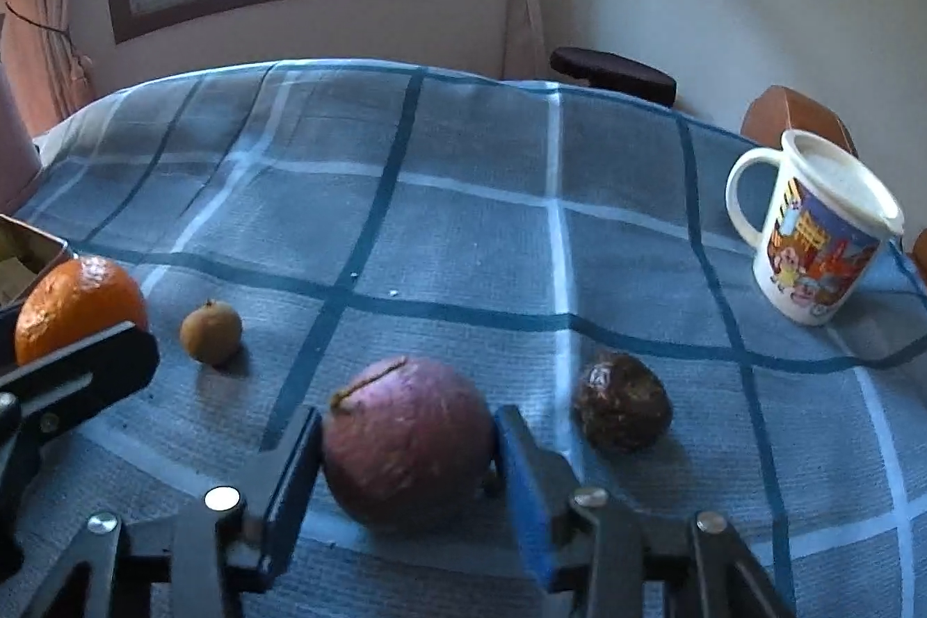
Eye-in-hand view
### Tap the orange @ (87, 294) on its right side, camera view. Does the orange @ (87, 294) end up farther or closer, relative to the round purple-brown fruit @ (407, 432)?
farther

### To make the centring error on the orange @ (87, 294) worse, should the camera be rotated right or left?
right

